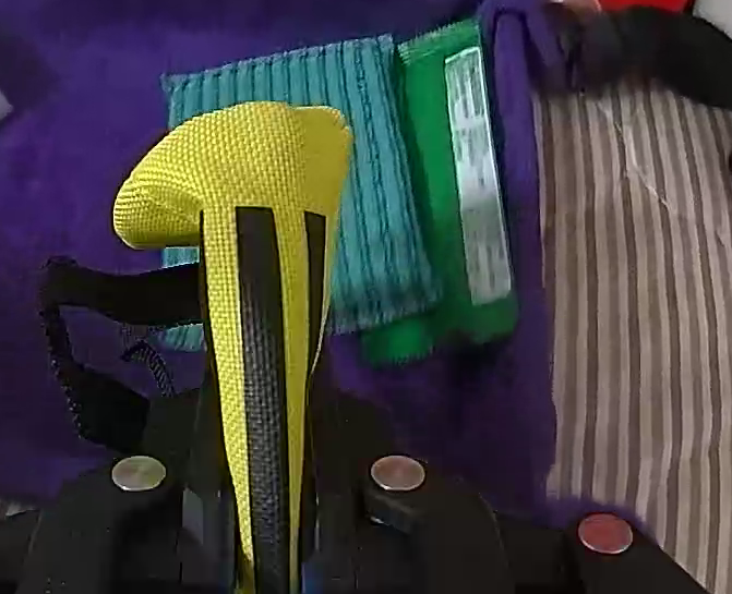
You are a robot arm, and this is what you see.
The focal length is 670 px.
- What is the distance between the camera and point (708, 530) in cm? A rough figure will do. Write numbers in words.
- twenty centimetres
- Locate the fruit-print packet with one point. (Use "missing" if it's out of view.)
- missing
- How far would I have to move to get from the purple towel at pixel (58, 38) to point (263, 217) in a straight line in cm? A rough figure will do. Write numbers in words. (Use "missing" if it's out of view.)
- twenty-four centimetres
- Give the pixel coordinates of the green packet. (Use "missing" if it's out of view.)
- (459, 180)
